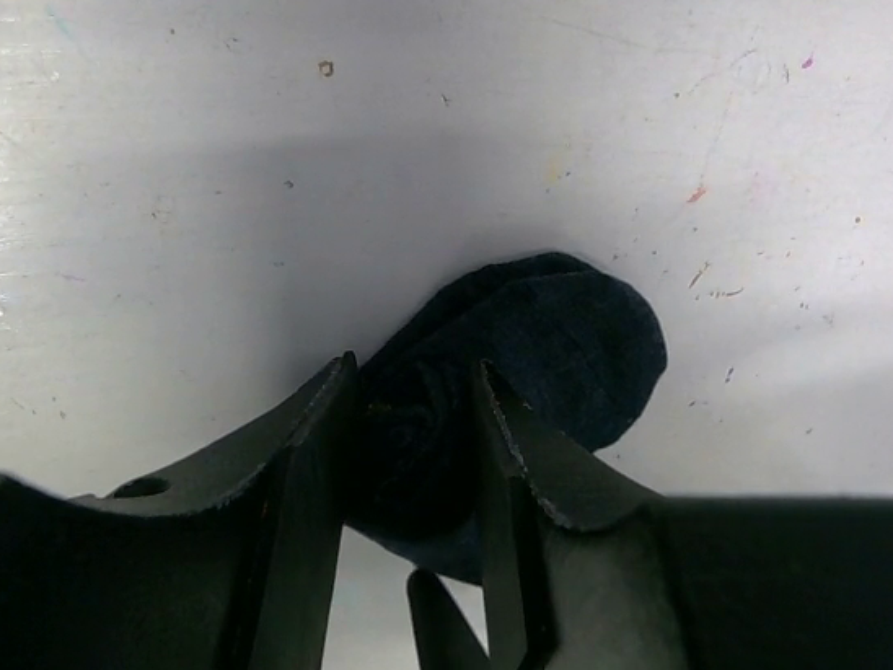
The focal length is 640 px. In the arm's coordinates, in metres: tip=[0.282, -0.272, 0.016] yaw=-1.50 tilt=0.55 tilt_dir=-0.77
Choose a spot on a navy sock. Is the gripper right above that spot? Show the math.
Navy sock: pixel (561, 349)
Where the gripper would land: (410, 371)
Error right in the picture ~ 0.039 m
Error up in the picture ~ -0.001 m
Picture right, in the arm's axes = (cos(yaw), sin(yaw)) = (cos(-1.50), sin(-1.50)) = (0.071, -0.997)
Picture up, in the arm's axes = (-sin(yaw), cos(yaw)) = (0.997, 0.071)
Move = error right * picture right + error up * picture up = 0.039 * (0.071, -0.997) + (-0.001) * (0.997, 0.071) = (0.002, -0.039) m
New position = tip + move = (0.282, -0.272) + (0.002, -0.039) = (0.284, -0.311) m
Length of the move = sqrt(0.002**2 + (-0.039)**2) = 0.039 m
Lined up (within 0.02 m)? 0.039 >= 0.02, so no
